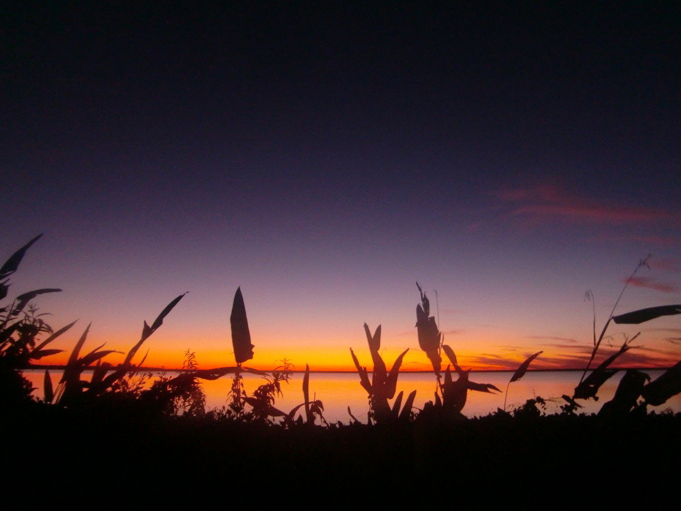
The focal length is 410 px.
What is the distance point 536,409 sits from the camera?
5672 millimetres

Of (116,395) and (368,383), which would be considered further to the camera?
(368,383)

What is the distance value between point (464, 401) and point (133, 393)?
425 centimetres

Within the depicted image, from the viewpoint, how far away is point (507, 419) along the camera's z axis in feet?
16.9

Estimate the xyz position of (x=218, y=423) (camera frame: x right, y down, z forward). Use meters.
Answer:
(-1.38, 1.90, 4.66)

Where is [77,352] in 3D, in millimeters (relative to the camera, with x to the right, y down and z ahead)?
(-2951, 1095, 4629)

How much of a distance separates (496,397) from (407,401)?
1862cm

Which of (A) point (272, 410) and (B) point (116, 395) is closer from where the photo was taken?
(B) point (116, 395)

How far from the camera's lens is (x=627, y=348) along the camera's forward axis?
5.77 meters

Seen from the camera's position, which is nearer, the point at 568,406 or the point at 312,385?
the point at 568,406

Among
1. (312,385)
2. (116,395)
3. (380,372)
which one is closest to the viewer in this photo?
(116,395)

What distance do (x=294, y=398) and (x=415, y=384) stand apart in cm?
1881

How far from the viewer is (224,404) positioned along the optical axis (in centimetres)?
1436

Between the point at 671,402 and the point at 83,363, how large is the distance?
1722 centimetres

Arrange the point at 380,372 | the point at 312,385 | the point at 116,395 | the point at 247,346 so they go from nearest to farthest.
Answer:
the point at 116,395, the point at 247,346, the point at 380,372, the point at 312,385

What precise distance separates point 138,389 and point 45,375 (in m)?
1.17

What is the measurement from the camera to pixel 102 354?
4430mm

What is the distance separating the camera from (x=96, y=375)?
437 cm

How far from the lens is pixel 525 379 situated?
46594mm

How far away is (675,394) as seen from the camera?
5473 mm

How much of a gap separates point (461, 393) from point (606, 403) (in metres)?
1.88

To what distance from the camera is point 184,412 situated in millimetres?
5848

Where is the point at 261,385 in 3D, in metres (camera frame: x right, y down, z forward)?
(-1.11, 1.84, 5.83)
